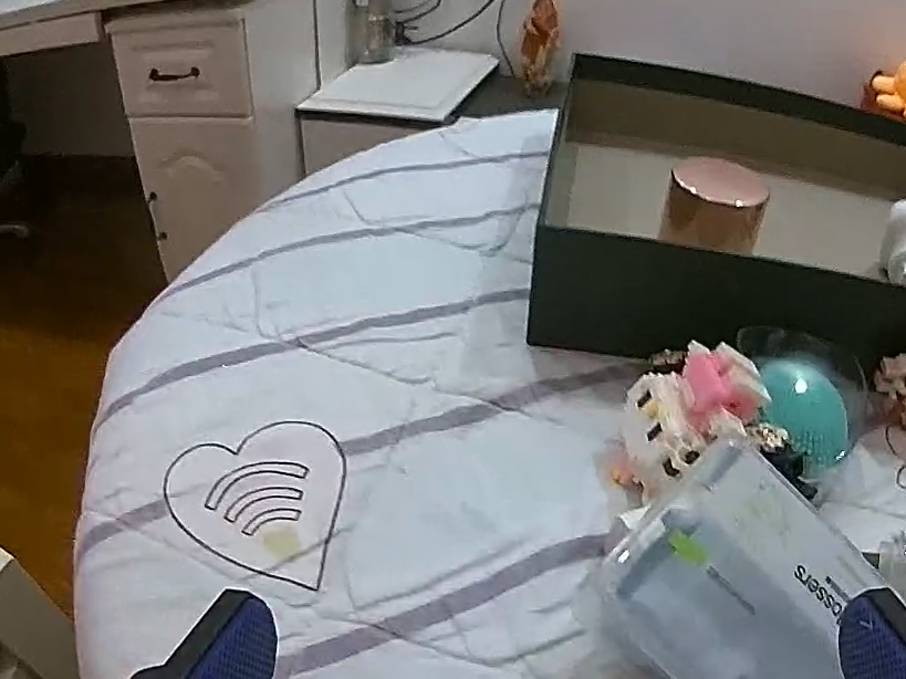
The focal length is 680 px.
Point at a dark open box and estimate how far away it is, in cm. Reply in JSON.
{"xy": [743, 306], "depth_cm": 25.1}
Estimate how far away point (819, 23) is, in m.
1.182
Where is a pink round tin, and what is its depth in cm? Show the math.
Pixel: (714, 205)
Edges: (667, 195), (764, 214)
Size in pixels = √((764 − 667)² + (214 − 195)²) = 99 px
Actual size ≈ 4.3 cm
Depth = focal length × actual size / size in pixels = 680 × 4.3 / 99 = 29.5 cm
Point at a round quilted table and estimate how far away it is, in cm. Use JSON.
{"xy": [403, 555], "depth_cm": 19.5}
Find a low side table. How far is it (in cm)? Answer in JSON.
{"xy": [403, 85], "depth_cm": 120.2}
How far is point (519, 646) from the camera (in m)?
0.179
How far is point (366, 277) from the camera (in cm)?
29.2
